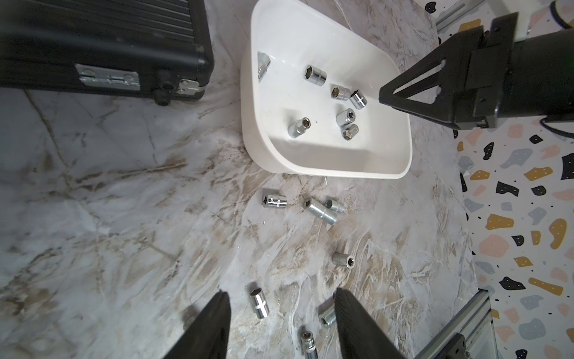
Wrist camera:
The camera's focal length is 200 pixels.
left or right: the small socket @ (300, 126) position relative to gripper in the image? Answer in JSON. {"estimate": "right"}
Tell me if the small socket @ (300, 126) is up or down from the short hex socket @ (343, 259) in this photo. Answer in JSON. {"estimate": "up"}
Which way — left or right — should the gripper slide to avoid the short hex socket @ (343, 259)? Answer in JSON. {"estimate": "left"}
